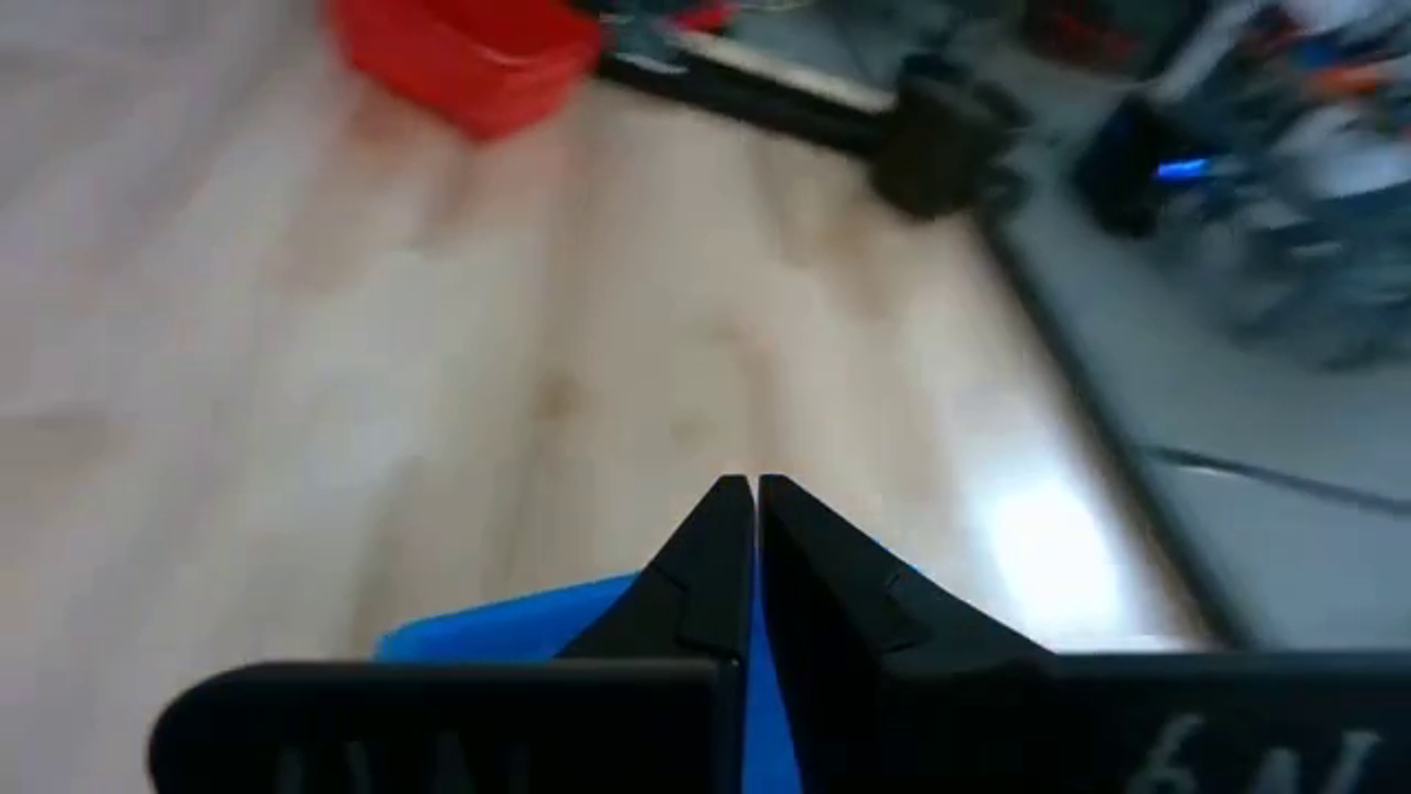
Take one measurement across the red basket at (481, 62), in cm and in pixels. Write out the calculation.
True span ≈ 14.7 cm
Opposite edges: (364, 70), (587, 70)
Span in pixels = 587 − 364 = 223 px
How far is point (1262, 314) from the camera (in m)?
2.988
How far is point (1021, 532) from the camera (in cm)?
37.8
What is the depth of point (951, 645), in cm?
6.1
